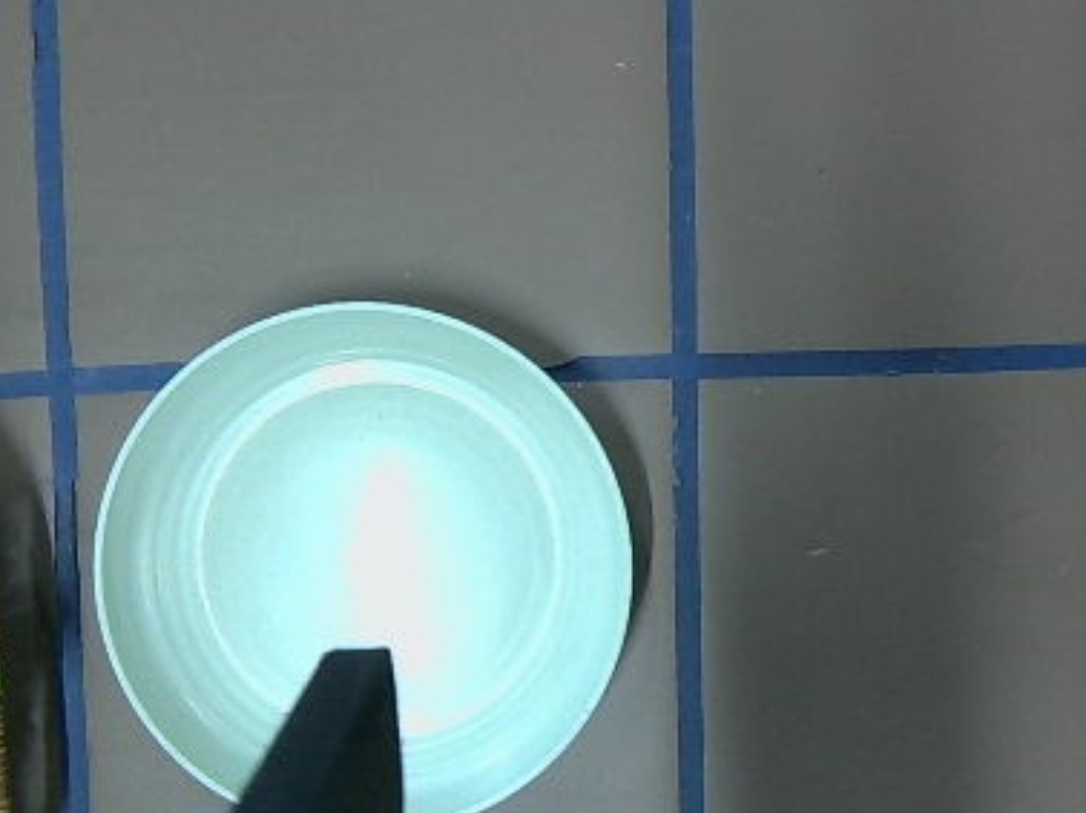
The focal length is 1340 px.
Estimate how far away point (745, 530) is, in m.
0.520
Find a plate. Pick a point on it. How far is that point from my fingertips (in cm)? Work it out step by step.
Where the fingertips would meet: pixel (801, 674), depth ≈ 15.9 cm
Plate: pixel (357, 475), depth ≈ 51.1 cm
Ahead = object depth - fingertip depth = 51.1 - 15.9 = 35.2 cm
Right of the fingertips ≈ -14.3 cm
Down from the fingertips ≈ 1.0 cm
Straight-line distance = sqrt(ahead^2 + right^2 + down^2) = sqrt(35.2^2 + (-14.3)^2 + 1.0^2) = 38.0 cm
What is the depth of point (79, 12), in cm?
50.5
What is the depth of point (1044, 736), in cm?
52.5
